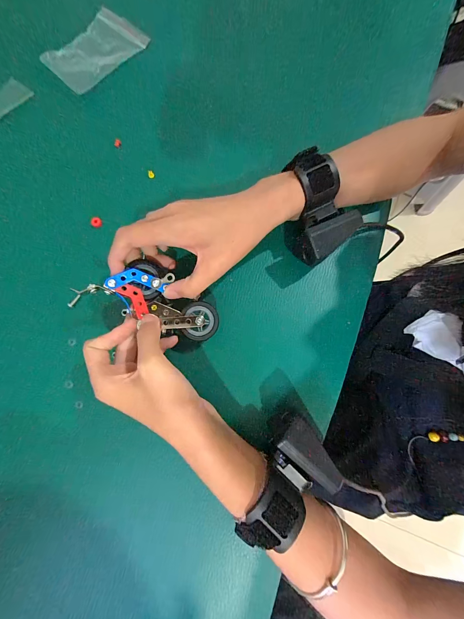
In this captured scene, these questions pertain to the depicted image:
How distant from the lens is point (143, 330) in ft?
0.649

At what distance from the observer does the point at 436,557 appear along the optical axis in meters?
0.450

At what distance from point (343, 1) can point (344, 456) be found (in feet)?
2.942

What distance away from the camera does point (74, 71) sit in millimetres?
325

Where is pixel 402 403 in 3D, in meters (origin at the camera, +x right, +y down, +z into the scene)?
(0.211, 0.117, 0.319)

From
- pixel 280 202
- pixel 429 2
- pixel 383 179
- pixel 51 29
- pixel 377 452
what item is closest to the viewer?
pixel 280 202

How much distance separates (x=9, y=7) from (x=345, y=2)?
653 mm

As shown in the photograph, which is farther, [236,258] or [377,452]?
[377,452]

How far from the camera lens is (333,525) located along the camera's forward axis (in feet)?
0.645

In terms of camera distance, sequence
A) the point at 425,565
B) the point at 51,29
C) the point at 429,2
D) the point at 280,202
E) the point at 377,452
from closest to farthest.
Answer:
1. the point at 280,202
2. the point at 377,452
3. the point at 51,29
4. the point at 425,565
5. the point at 429,2

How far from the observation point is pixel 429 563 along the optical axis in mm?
446

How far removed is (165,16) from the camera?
405mm

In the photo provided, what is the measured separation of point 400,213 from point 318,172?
194 mm

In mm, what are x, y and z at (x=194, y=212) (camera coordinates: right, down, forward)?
(-30, -77, 207)

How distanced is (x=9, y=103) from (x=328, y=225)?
1.366 ft

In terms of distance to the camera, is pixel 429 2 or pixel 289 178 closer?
pixel 289 178

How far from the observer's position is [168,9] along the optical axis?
0.393 m

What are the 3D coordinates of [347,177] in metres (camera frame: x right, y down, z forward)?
(0.105, -0.121, 0.241)

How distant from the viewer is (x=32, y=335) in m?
0.402

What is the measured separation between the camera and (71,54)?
332mm

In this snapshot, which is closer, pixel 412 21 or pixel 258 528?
pixel 258 528

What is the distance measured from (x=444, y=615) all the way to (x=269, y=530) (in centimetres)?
12.8

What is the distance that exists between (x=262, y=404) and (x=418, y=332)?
8.83 inches
